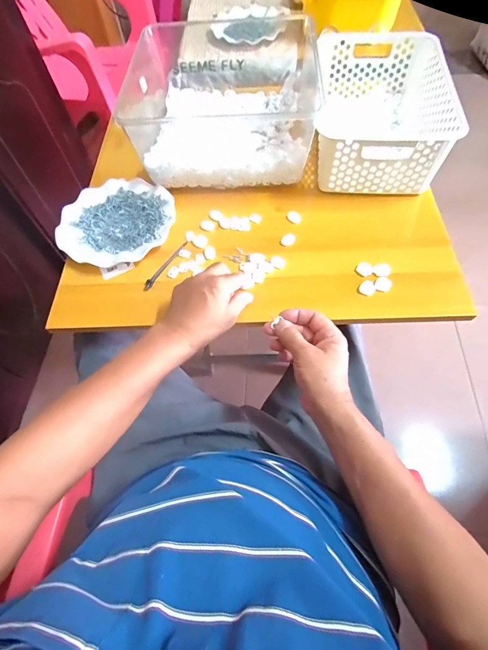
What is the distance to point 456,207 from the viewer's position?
4.396ft

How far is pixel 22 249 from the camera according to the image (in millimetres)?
900

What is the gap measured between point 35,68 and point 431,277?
3.388 ft

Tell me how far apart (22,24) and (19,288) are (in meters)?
0.609

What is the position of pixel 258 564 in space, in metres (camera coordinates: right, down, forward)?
(0.011, 0.180, 0.266)

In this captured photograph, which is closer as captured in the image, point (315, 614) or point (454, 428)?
point (315, 614)

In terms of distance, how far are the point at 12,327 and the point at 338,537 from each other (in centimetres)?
86.4

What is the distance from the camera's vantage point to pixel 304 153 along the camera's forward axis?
0.559m

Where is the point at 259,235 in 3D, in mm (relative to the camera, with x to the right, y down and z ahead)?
(25, -142, 565)

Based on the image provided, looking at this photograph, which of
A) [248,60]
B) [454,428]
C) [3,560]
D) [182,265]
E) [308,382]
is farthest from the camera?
[454,428]

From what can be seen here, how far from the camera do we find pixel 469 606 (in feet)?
0.916

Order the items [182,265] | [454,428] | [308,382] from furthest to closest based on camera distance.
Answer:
[454,428] → [182,265] → [308,382]

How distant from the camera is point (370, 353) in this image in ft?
4.010

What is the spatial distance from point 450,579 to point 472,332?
3.447 feet

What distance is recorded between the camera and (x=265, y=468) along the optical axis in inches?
15.32

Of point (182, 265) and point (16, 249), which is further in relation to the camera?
point (16, 249)

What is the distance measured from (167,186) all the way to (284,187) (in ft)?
0.663

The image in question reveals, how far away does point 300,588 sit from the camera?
0.814ft

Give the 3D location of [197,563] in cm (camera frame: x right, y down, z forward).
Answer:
(-3.5, 18.1, 26.8)

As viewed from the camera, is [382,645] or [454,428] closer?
[382,645]

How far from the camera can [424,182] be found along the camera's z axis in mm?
557

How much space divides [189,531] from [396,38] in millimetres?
833

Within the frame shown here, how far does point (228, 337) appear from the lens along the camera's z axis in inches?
36.90
